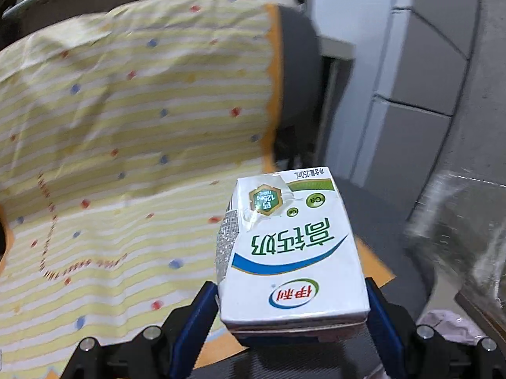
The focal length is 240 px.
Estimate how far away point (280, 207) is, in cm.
14.5
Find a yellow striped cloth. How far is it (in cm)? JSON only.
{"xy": [132, 125], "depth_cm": 29.3}
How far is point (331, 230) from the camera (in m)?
0.125
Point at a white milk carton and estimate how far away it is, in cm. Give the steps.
Position in the image: (288, 250)
Edge pixels: (216, 263), (356, 248)
Apparent size = sqrt((356 - 216)**2 + (263 - 248)**2) = 141 px
Real size ~ 7.2 cm
Distance from the camera = focal length * real size / apparent size = 240 * 7.2 / 141 = 12.3 cm
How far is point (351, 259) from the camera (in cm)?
11.0
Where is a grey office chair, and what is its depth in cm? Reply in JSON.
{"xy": [308, 58], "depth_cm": 39.6}
